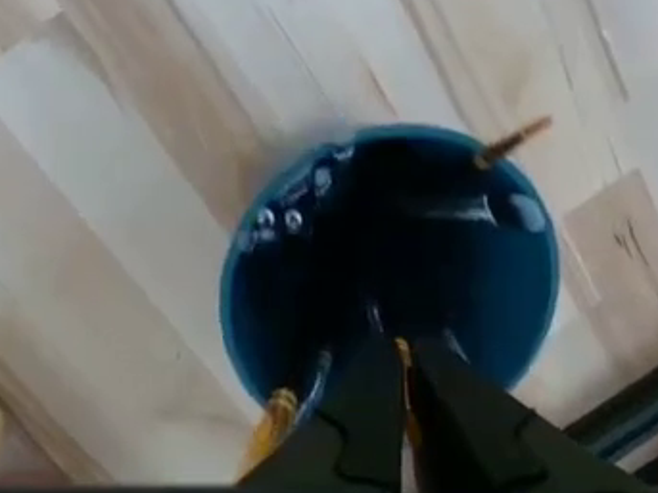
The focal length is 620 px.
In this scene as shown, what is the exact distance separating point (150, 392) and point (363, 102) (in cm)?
15.9

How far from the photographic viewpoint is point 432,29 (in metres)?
0.257

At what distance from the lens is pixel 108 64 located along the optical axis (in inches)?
9.48

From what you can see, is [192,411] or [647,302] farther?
[647,302]

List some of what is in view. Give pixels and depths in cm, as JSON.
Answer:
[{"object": "blue cup", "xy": [390, 271], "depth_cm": 15.4}]

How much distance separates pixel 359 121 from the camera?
26.3 cm

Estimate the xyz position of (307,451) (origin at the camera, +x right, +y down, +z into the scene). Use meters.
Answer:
(-0.002, 0.021, 0.065)

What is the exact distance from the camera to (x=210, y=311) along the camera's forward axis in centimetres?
27.6

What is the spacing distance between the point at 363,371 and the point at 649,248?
0.267 meters

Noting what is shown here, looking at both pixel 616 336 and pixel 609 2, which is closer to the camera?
pixel 609 2

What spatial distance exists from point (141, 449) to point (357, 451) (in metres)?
0.253

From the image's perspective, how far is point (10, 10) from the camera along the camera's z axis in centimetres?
23.0

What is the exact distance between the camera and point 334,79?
25.7cm

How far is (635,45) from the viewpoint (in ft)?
0.896

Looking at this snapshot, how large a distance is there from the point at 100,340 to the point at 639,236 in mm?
258

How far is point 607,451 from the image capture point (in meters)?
0.315

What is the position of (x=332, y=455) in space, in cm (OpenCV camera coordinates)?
(0.0, 2.2, 6.4)

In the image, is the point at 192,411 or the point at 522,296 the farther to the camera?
the point at 192,411
